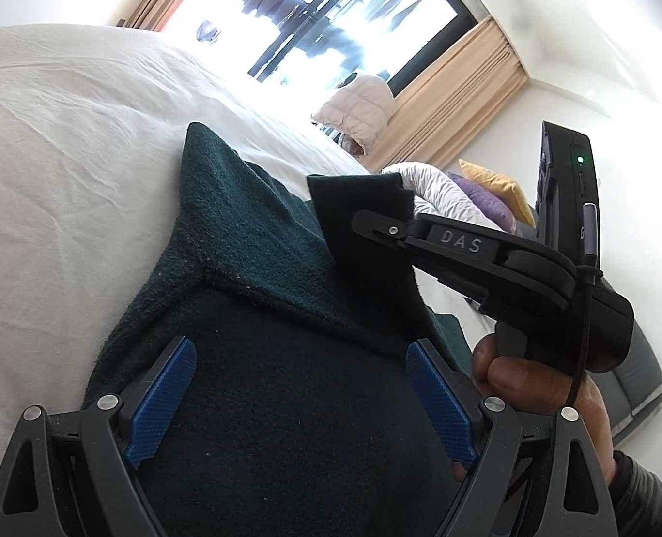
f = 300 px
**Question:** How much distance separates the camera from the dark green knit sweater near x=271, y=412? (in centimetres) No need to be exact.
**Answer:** 11 cm

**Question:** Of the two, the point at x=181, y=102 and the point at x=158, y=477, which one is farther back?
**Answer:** the point at x=181, y=102

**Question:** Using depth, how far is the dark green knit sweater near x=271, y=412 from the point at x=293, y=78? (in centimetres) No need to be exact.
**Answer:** 319 cm

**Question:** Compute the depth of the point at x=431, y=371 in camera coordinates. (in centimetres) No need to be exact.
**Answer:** 9 cm

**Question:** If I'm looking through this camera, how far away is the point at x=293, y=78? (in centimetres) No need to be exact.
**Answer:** 257 cm

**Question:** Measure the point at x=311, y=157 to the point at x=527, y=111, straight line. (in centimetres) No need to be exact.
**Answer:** 247 cm

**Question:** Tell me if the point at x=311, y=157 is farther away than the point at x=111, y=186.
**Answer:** yep

